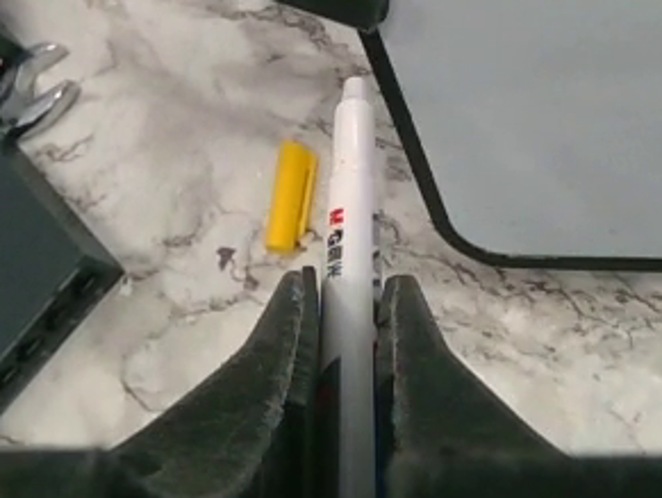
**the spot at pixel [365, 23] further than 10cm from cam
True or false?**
True

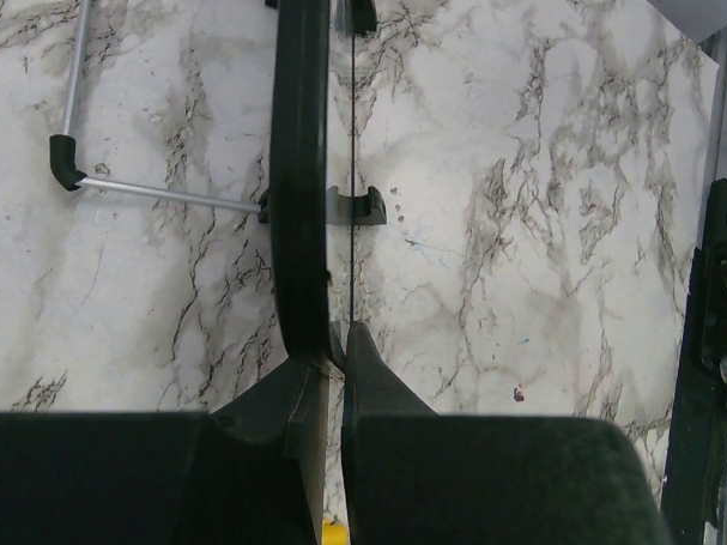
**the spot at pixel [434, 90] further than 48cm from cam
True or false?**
False

